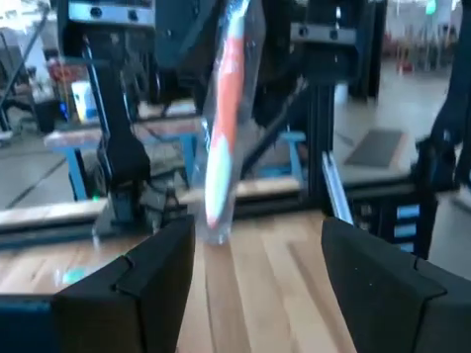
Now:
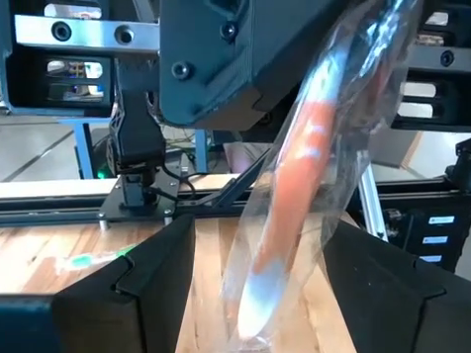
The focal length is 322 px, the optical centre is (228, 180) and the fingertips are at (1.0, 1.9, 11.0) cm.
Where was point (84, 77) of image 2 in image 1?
[74, 106]
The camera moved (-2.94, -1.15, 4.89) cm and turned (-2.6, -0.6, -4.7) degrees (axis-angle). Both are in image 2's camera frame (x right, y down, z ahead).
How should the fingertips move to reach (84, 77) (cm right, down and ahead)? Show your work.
Match in image 1: (74, 106)
Lens distortion: too large to triangulate
Depth by eye ≈ 12.2 cm
Right of the camera = (x - centre x) · depth / focal length = (84 - 228) · 12.2 / 322 = -5.5 cm
Down from the camera = (y - centre y) · depth / focal length = (77 - 180) · 12.2 / 322 = -3.9 cm
From the fingertips = (right, down, depth) - fingertips = (-5.5, -3.9, 12.2) - (1.0, 1.9, 11.0) = (-6.5, -5.8, 1.2) cm
If I closed now, would that point be between the fingertips? no
